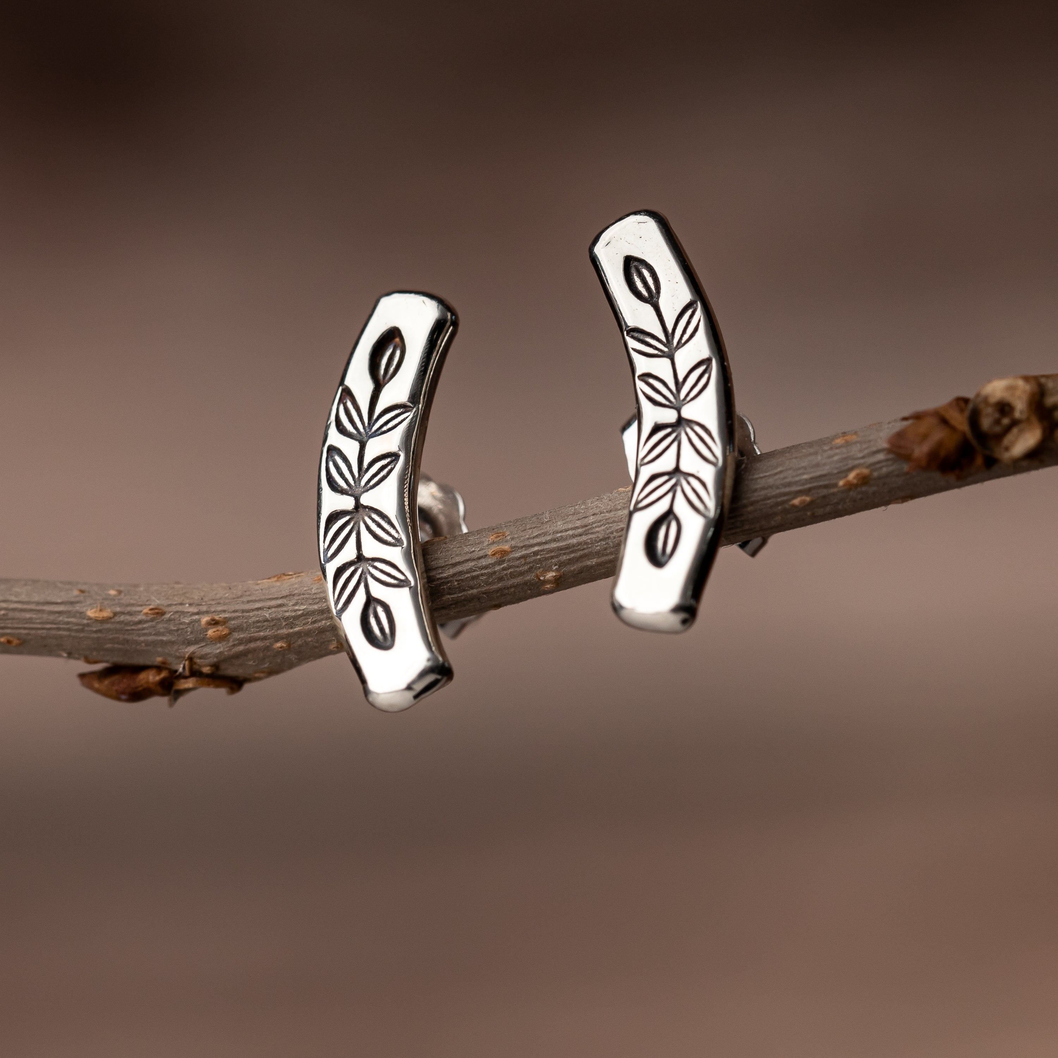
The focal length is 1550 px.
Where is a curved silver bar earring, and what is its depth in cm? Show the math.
Location: (387, 499)
Endpoints: (384, 709), (394, 293)
Size in pixels = sqrt((394 - 384)**2 + (709 - 293)**2) = 416 px
True size ~ 2.0 cm
Depth = focal length * true size / size in pixels = 1550 * 2.0 / 416 = 7.5 cm
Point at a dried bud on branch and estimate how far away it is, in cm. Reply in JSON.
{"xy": [1008, 418], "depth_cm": 6.7}
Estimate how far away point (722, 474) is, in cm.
7.0
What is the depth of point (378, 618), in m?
0.074
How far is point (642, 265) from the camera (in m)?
0.075
